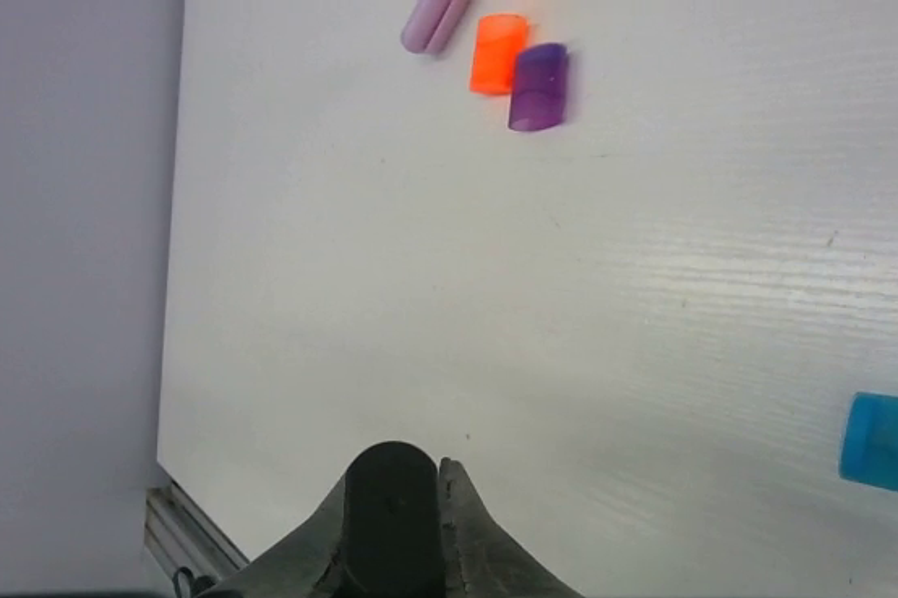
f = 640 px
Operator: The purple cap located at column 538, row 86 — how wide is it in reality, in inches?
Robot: Maybe 1.0 in.
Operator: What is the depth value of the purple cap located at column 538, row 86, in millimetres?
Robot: 269 mm or so.
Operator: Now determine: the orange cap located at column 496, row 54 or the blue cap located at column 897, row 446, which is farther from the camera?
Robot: The farther one is the orange cap.
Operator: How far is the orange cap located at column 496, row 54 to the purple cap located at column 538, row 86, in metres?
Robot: About 0.036 m apart.
